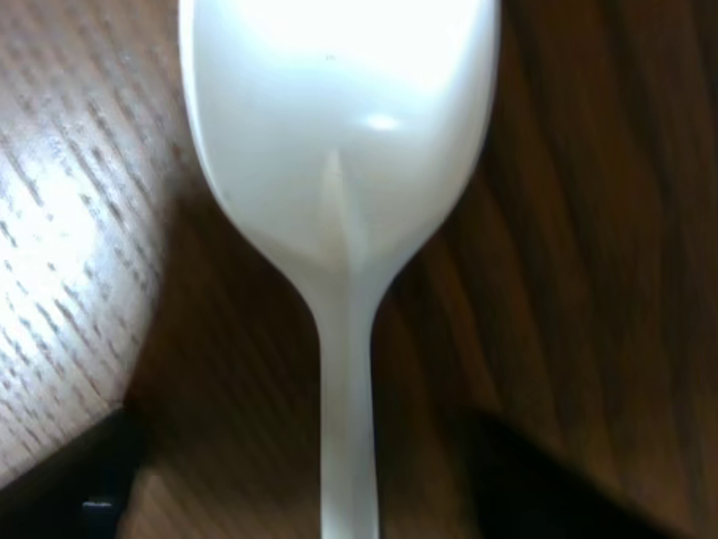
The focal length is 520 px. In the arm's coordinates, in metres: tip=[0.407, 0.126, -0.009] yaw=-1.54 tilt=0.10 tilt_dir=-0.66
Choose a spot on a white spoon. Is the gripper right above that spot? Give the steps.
White spoon: at (339, 56)
Where the gripper would land: (290, 423)
Gap right in the picture: about 0.006 m
Gap up in the picture: about 0.066 m
Picture right, in the arm's axes = (cos(yaw), sin(yaw)) = (cos(-1.54), sin(-1.54)) = (0.031, -1.000)
Picture up, in the arm's axes = (-sin(yaw), cos(yaw)) = (1.000, 0.031)
Move = gap right * picture right + gap up * picture up = 0.006 * (0.031, -1.000) + 0.066 * (1.000, 0.031) = (0.066, -0.004) m
New position = tip + move = (0.407, 0.126) + (0.066, -0.004) = (0.473, 0.122) m
Length of the move = sqrt(0.066^2 + (-0.004)^2) = 0.066 m
Lined up (within 0.02 m)? 0.066 >= 0.02, so no
